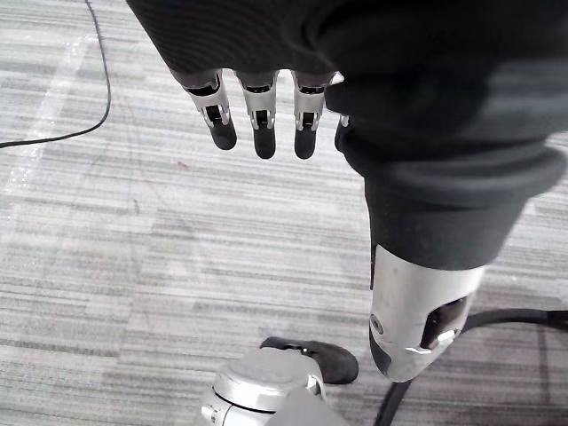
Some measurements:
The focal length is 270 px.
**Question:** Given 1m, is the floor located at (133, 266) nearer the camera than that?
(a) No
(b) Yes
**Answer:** b

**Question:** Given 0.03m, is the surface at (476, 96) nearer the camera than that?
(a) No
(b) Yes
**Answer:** a

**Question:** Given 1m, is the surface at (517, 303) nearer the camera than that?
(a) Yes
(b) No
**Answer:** a

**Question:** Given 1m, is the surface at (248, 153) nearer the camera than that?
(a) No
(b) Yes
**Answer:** b

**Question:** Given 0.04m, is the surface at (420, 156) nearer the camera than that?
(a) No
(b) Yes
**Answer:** a

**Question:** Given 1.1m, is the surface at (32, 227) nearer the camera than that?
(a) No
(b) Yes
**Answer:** b

